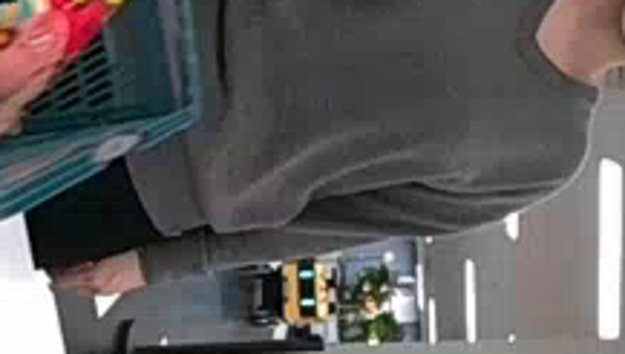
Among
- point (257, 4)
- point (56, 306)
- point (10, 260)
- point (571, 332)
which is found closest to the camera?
point (10, 260)

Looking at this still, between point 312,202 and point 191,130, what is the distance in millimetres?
182

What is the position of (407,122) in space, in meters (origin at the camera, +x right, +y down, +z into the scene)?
(0.097, -0.057, 0.669)

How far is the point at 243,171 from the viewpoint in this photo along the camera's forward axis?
68.5 cm

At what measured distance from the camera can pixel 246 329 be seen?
571.9 centimetres

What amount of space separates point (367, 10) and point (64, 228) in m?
0.433

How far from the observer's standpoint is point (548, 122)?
2.262 ft

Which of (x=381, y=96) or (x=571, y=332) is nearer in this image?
(x=381, y=96)

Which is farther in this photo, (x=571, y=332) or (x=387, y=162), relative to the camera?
(x=571, y=332)

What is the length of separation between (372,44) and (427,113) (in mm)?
92

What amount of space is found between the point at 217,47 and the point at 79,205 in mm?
253

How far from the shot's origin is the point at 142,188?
0.702 meters

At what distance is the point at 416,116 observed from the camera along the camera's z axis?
667 millimetres

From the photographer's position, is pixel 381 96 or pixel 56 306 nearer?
pixel 381 96

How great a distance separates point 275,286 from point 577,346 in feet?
11.056

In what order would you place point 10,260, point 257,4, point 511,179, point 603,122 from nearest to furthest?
point 10,260, point 257,4, point 511,179, point 603,122

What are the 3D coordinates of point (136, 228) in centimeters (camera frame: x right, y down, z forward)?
(-21.4, 6.3, 74.1)

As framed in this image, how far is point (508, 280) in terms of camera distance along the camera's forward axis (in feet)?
21.996

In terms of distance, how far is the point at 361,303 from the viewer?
1070.7cm

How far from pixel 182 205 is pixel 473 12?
0.375 meters

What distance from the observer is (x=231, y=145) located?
0.674m

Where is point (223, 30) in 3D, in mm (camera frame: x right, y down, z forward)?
(-94, -153, 647)

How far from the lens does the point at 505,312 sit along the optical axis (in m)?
6.855
